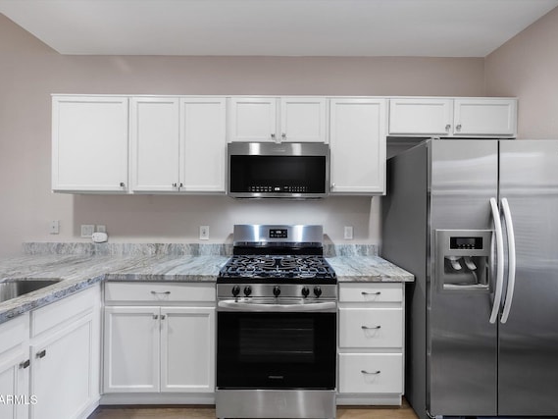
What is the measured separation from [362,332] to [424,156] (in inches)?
46.2

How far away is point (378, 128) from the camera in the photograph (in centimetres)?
255

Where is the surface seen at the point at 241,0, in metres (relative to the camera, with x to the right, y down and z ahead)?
(-0.24, -1.32, 2.10)

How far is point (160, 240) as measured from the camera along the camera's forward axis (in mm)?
2929

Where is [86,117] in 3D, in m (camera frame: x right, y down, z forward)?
(-1.46, -0.70, 2.54)

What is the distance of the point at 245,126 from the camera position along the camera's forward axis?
8.34 ft

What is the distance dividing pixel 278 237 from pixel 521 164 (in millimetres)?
1735

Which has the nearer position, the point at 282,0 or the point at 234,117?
the point at 282,0

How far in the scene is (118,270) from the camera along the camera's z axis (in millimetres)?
2202

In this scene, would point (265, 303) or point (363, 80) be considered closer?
point (265, 303)

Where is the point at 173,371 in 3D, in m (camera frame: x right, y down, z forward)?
(-0.68, 1.04, 2.13)

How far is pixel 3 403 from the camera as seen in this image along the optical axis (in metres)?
1.35

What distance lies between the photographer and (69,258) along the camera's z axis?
104 inches

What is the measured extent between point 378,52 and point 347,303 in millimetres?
2091

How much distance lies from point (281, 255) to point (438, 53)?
7.13 feet

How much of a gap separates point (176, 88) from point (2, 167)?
1.63 metres

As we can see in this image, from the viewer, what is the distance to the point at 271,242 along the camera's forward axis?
9.19 feet

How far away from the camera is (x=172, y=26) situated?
241 cm

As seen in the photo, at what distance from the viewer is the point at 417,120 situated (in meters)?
2.57

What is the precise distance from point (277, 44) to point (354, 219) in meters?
1.59

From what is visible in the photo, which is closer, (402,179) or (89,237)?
(402,179)
